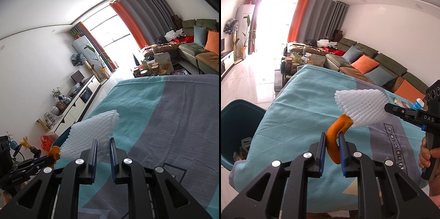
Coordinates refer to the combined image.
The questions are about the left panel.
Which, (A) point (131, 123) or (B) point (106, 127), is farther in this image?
(A) point (131, 123)

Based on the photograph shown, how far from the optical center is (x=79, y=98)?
85.74 inches

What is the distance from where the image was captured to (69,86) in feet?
8.26

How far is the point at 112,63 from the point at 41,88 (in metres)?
2.60

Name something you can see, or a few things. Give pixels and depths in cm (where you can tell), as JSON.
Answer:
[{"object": "white foam fruit net", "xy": [91, 132]}, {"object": "peel", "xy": [54, 152], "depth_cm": 17.3}]

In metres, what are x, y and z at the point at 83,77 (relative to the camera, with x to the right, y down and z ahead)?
(-0.749, -0.946, 2.901)

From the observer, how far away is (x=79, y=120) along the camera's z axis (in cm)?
202.2

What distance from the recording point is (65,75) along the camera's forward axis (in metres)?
2.47

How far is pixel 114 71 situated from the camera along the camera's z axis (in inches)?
139.77

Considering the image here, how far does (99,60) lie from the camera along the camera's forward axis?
3.19 metres

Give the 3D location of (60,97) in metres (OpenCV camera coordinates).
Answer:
(-1.073, -0.271, 2.088)

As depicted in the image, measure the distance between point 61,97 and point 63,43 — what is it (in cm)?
201.1

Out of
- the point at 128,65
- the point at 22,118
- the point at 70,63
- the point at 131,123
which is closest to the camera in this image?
the point at 131,123

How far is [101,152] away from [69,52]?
351.4 centimetres

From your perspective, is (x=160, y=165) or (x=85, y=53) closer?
(x=160, y=165)

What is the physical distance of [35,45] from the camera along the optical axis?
69.43 inches

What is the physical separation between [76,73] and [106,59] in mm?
1296

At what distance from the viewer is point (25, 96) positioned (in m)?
1.49
